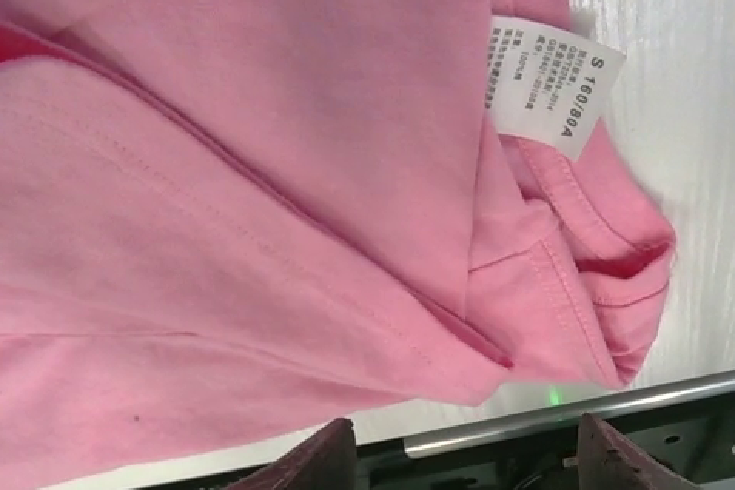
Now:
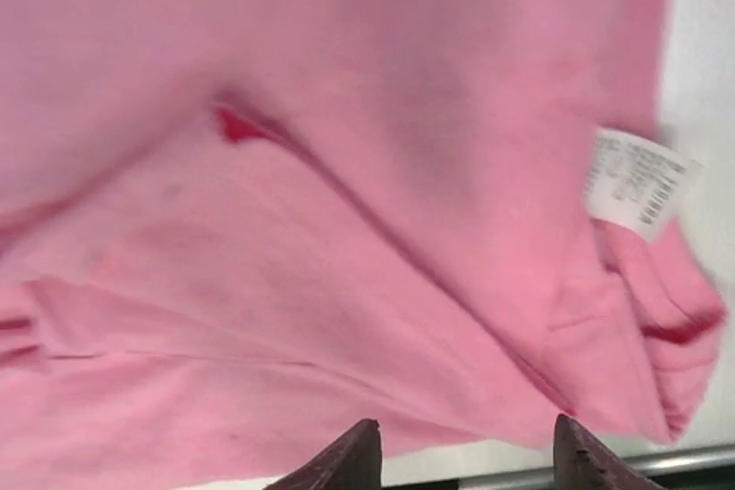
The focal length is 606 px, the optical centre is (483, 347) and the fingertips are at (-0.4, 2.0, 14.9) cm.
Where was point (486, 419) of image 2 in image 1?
[408, 378]
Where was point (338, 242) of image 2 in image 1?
[193, 187]
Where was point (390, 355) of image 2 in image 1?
[287, 317]
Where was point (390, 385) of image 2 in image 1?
[293, 351]
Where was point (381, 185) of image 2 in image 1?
[229, 111]
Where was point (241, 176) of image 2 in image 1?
[41, 108]
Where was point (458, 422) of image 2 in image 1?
[377, 384]
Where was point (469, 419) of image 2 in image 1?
[388, 380]
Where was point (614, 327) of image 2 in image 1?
[544, 263]
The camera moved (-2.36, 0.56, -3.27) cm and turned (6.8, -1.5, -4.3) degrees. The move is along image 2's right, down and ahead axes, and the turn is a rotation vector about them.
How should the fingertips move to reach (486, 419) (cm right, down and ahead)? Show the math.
Match in image 1: (408, 378)
Lens distortion: small
Corrected for the turn = (408, 378) rotated by (-6.8, 1.5, 4.3) degrees = (418, 445)
Disparity in x = 418 - 486 = -68 px
Pixels from centre = 418 - 483 = -65 px
Depth = (focal length * move right - pixels from centre * move ahead) / disparity = (606 * (-2.36) - (-65) * (-3.27)) / (-68) = (-1430.16 - 212.55) / (-68) = -1642.71 / (-68) = 24.2 cm
Right of the camera = (x - centre x) * depth / focal length = (486 - 483) * 24.2 / 606 = 0.1 cm
Down from the camera = (y - centre y) * depth / focal length = (419 - 347) * 24.2 / 606 = 2.9 cm
Offset = (right, down, depth) - fingertips = (0.1, 2.9, 24.2) - (-0.4, 2.0, 14.9) = (0.5, 0.9, 9.3) cm
Would the fingertips close on that exact spot? no
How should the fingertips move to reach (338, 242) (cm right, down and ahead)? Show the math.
Match in image 1: (193, 187)
Lens distortion: small
Corrected for the turn = (193, 187) rotated by (-6.8, 1.5, 4.3) degrees = (229, 244)
Disparity in x = 229 - 338 = -109 px
Pixels from centre = 229 - 483 = -254 px
Depth = (focal length * move right - pixels from centre * move ahead) / disparity = (606 * (-2.36) - (-254) * (-3.27)) / (-109) = (-1430.16 - 830.58) / (-109) = -2260.74 / (-109) = 20.7 cm
Right of the camera = (x - centre x) * depth / focal length = (338 - 483) * 20.7 / 606 = -5.0 cm
Down from the camera = (y - centre y) * depth / focal length = (242 - 347) * 20.7 / 606 = -3.6 cm
Offset = (right, down, depth) - fingertips = (-5.0, -3.6, 20.7) - (-0.4, 2.0, 14.9) = (-4.6, -5.6, 5.8) cm
Would the fingertips close on that exact spot? no
